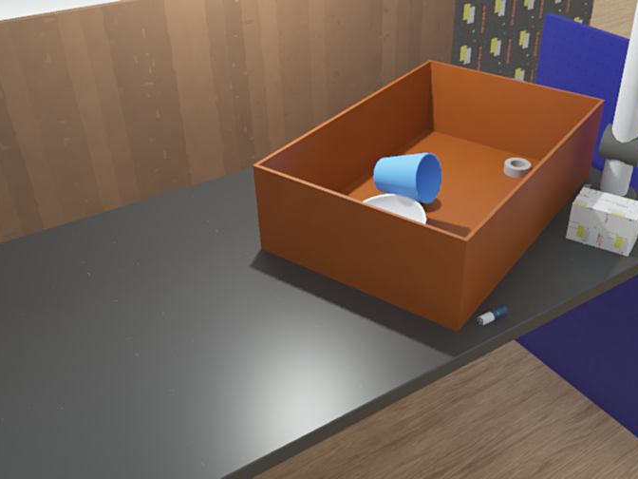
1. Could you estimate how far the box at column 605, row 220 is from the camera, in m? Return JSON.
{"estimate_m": 1.22}
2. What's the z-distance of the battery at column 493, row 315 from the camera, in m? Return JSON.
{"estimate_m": 1.09}
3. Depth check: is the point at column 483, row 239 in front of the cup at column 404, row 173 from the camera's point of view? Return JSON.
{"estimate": true}
